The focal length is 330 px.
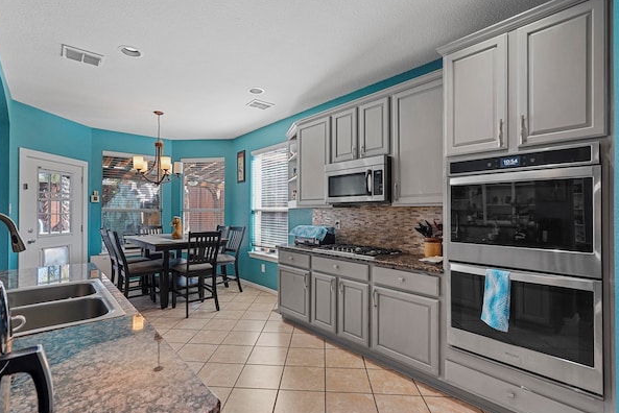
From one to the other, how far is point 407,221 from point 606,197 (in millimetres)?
1520

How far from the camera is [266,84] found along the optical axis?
336cm

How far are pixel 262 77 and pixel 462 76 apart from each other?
1.81m

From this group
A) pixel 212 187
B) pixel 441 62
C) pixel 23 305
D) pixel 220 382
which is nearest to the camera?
pixel 23 305

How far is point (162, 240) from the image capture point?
409 centimetres

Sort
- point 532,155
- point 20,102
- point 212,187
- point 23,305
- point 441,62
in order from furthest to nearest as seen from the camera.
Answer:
point 212,187 → point 20,102 → point 441,62 → point 532,155 → point 23,305

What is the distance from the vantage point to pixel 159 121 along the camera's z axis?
15.1 ft

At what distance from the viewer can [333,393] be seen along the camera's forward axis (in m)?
2.22

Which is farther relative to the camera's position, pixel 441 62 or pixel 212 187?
pixel 212 187

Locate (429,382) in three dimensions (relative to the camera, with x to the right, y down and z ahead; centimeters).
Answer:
(84, 123, 233)

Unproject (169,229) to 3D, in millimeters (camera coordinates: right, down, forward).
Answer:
(-2461, 413, 5744)

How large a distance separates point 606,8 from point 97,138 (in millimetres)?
5827

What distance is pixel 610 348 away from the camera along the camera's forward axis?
1588 mm

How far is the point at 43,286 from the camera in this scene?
5.21 feet

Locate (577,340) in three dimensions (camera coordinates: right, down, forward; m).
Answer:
(1.33, 0.67, 1.67)

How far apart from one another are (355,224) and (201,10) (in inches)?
92.3

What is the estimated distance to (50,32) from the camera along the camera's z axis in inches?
92.2

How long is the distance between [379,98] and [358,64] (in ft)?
1.16

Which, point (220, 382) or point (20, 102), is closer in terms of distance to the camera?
point (220, 382)

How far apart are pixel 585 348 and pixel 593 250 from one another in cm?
49

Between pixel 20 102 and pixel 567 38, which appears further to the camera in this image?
pixel 20 102

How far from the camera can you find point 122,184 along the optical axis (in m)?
5.33

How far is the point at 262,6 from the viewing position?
2.08 m
